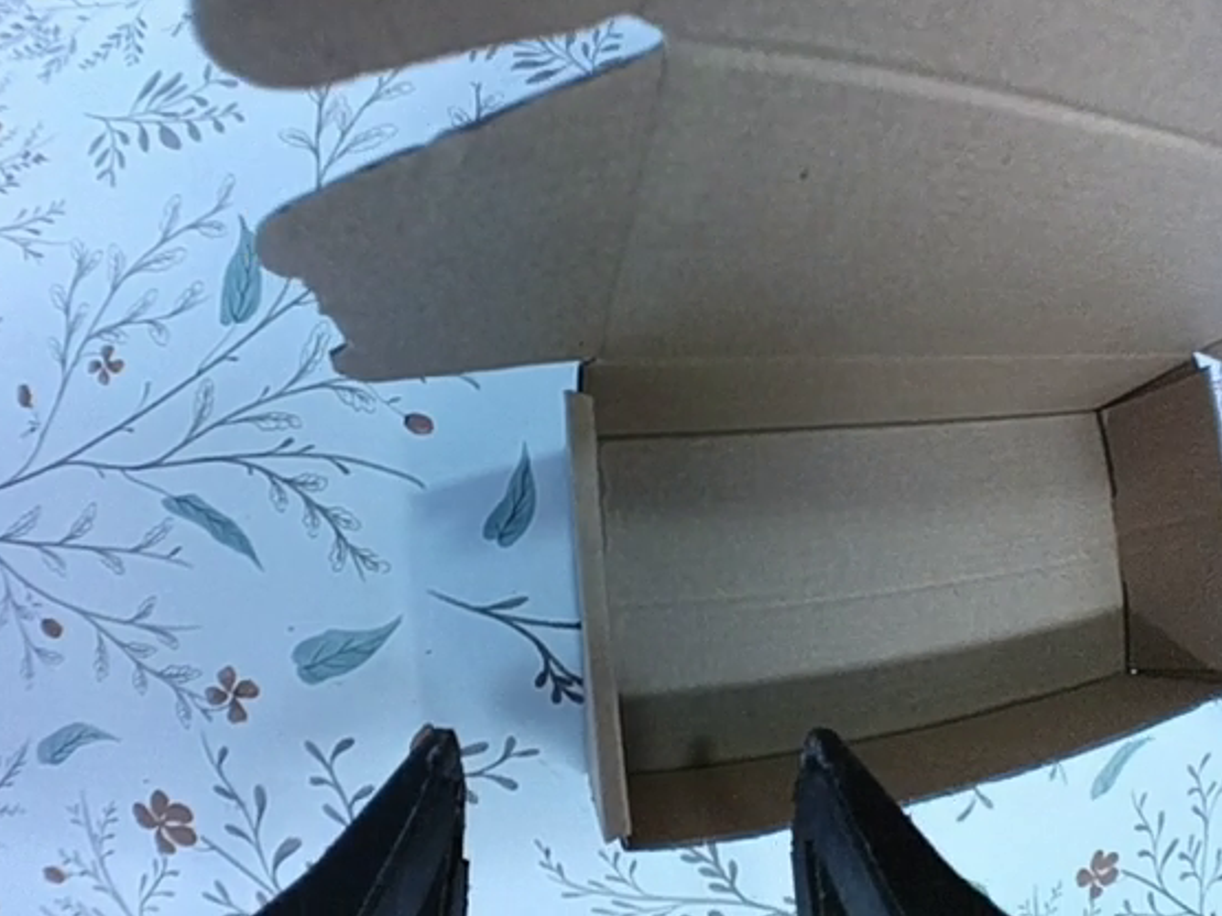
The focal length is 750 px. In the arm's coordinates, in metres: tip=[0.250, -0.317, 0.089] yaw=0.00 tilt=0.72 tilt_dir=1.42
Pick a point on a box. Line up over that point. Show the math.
Box: at (972, 146)
Going straight down, the gripper lands at: (605, 724)
Gap right in the image ≈ 0.037 m
Gap up in the image ≈ 0.075 m
Image right, in the arm's axes = (cos(yaw), sin(yaw)) = (cos(0.00), sin(0.00)) = (1.000, 0.000)
Image up, in the arm's axes = (-sin(yaw), cos(yaw)) = (0.000, 1.000)
Move = gap right × image right + gap up × image up = 0.037 × (1.000, 0.000) + 0.075 × (0.000, 1.000) = (0.037, 0.075) m
Target = tip + move = (0.250, -0.317) + (0.037, 0.075) = (0.287, -0.242) m
Distance to move = √(0.037² + 0.075²) = 0.084 m
Lined up to begin with (within 0.02 m)? 0.084 ≥ 0.02, so no
